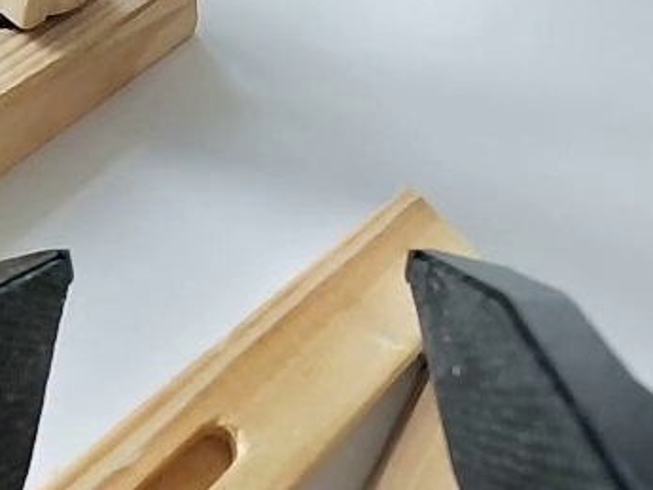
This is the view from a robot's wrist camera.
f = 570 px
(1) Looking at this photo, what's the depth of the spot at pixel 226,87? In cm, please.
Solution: ~19.9 cm
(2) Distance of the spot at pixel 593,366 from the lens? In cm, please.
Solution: ~6.7 cm
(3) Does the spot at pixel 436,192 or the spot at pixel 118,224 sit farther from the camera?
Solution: the spot at pixel 436,192
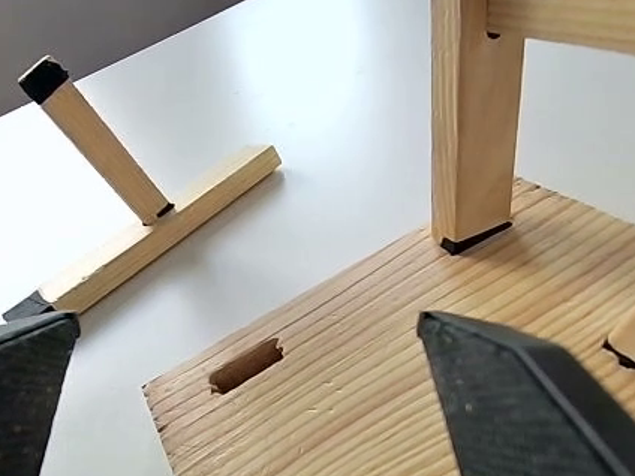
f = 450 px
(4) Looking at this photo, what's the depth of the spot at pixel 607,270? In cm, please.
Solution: ~21.2 cm
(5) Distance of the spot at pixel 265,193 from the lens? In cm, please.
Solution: ~35.9 cm
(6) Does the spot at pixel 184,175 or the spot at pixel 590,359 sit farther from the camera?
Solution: the spot at pixel 184,175
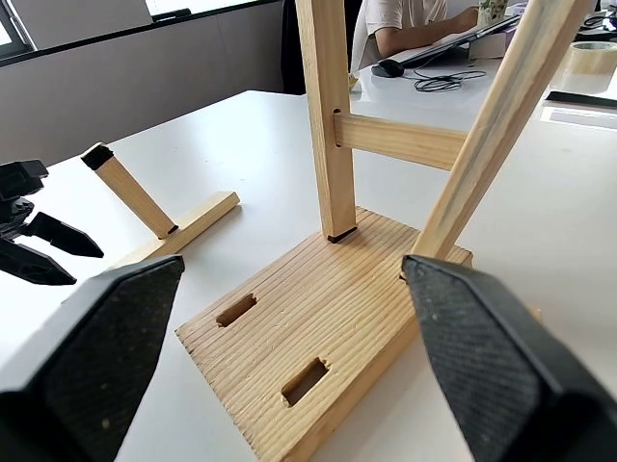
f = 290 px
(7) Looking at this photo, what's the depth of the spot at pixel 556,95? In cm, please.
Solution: ~52.0 cm
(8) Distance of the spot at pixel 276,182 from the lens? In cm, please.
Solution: ~45.2 cm
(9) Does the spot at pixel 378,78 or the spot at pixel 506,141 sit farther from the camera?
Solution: the spot at pixel 378,78
